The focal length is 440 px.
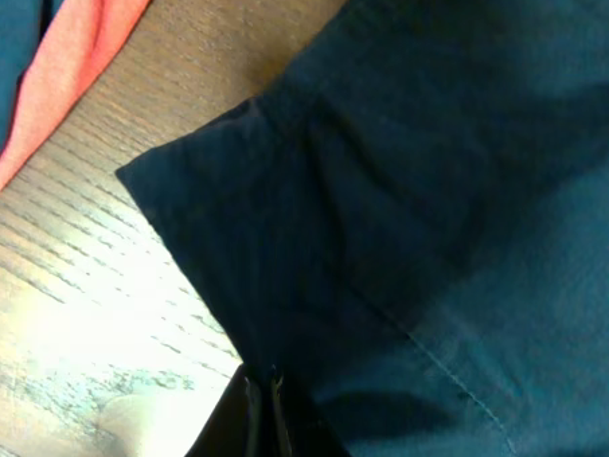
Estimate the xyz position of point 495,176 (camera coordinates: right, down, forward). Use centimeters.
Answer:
(7.6, -2.1, 18.2)

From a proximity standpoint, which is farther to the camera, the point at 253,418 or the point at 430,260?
the point at 430,260

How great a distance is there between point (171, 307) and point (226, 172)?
0.060 metres

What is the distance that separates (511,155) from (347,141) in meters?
0.068

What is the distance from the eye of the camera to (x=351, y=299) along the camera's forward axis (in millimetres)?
180

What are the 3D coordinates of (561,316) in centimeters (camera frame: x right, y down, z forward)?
(10.7, 3.7, 19.0)

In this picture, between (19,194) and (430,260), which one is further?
(430,260)

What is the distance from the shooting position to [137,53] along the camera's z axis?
0.500ft

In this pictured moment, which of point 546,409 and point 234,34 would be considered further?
point 546,409

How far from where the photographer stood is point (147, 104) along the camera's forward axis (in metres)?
0.156

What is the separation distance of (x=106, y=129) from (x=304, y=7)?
8.5 cm

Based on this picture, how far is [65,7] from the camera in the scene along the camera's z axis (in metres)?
0.132

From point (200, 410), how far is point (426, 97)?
156 mm

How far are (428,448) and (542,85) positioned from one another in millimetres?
153

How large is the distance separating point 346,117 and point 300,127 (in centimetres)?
1.7

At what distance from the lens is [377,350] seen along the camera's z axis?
7.09 inches

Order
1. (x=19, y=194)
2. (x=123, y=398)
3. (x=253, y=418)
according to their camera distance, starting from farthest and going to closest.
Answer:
1. (x=123, y=398)
2. (x=19, y=194)
3. (x=253, y=418)

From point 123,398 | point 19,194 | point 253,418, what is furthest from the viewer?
point 123,398

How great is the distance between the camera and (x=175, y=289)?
17.1 centimetres

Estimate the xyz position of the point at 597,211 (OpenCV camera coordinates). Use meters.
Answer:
(0.118, -0.007, 0.187)

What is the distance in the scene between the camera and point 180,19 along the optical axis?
0.501 ft

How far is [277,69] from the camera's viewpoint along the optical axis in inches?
6.34

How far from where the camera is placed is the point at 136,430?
0.181m
